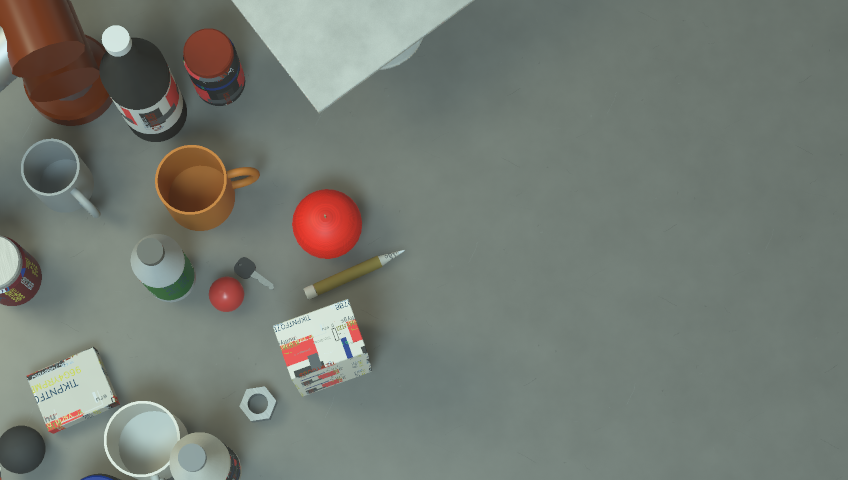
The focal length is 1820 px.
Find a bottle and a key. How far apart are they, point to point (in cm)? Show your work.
Bottle: at (141, 86), depth ~ 206.0 cm
Key: at (250, 271), depth ~ 222.3 cm
Gap in the image plane ~ 23.7 cm
Depth gap = 222.3 - 206.0 = 16.3 cm
Total distance = sqrt(gap in the image plane**2 + depth gap**2) = sqrt(23.7**2 + 16.3**2) = 28.8 cm
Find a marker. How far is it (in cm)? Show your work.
Location: (349, 274)
Opposite edges: (306, 293), (404, 250)
Size in pixels = sqrt((404 - 306)**2 + (293 - 250)**2) = 107 px
Actual size ~ 13.0 cm
Distance = focal length * actual size / size in pixels = 1820 * 13.0 / 107 = 221.1 cm
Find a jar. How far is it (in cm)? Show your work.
Location: (214, 67)
Opposite edges: (190, 75), (238, 58)
Size in pixels = sqrt((238 - 190)**2 + (75 - 58)**2) = 51 px
Actual size ~ 6.1 cm
Distance = focal length * actual size / size in pixels = 1820 * 6.1 / 51 = 217.7 cm
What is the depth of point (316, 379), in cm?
209.8
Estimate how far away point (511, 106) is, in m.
2.267
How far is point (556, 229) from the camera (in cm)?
223.6
